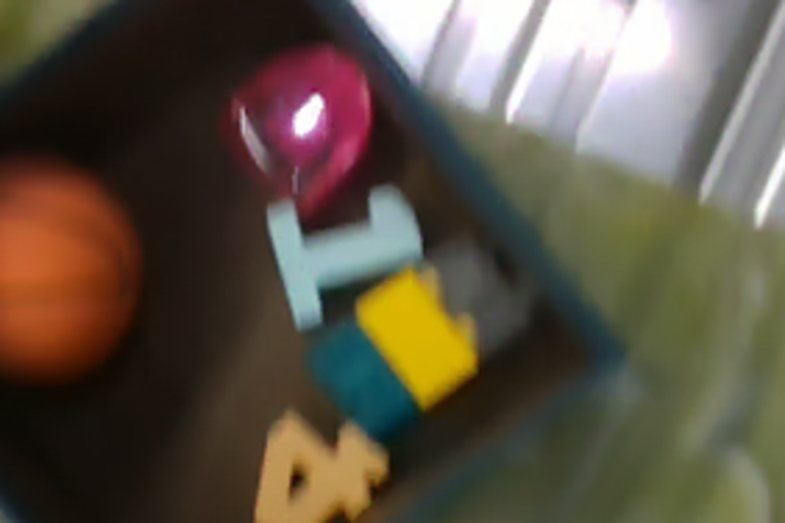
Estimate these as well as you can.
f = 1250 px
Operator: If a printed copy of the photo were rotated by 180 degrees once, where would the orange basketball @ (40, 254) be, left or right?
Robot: right
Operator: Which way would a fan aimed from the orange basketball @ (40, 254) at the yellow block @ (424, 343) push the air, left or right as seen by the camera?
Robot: right
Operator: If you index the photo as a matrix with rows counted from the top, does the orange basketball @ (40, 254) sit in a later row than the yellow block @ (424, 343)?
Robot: no
